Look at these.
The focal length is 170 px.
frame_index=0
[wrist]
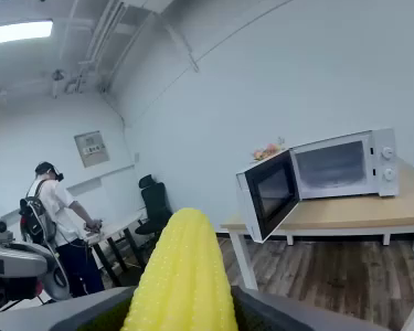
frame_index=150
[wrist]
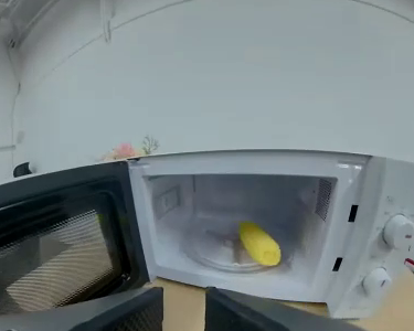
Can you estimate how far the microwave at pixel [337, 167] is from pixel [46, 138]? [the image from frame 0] 3.06m
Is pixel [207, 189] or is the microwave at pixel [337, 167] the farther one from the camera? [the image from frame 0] pixel [207, 189]
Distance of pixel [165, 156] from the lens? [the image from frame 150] 0.24m
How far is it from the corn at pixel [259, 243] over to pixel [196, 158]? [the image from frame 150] 0.18m
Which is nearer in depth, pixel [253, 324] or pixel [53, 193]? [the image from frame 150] pixel [253, 324]
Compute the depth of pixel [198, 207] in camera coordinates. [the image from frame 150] 0.51m
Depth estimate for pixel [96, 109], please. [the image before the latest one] 2.46m
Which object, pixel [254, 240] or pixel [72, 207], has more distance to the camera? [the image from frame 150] pixel [254, 240]
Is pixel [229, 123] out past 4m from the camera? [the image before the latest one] nope
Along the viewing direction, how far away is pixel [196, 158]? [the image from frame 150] 0.23m
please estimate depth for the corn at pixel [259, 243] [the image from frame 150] 0.26m
